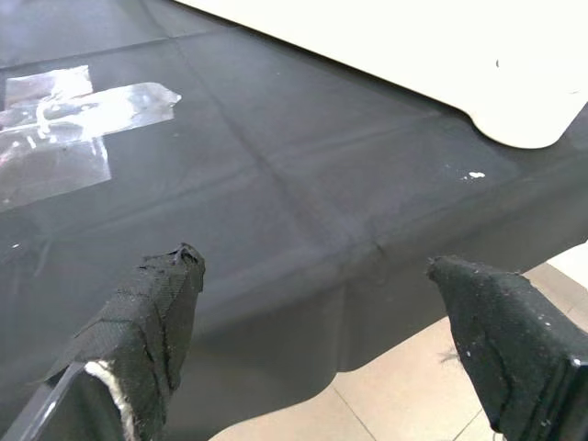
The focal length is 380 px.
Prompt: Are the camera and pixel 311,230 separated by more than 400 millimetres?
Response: nope

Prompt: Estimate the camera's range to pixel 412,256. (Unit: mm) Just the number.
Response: 220

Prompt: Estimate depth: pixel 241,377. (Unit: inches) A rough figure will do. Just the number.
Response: 8

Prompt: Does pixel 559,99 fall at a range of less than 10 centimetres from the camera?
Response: nope

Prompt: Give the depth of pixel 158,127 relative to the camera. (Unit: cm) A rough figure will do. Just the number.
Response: 27

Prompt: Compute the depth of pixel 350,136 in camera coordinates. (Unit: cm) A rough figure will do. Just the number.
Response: 27

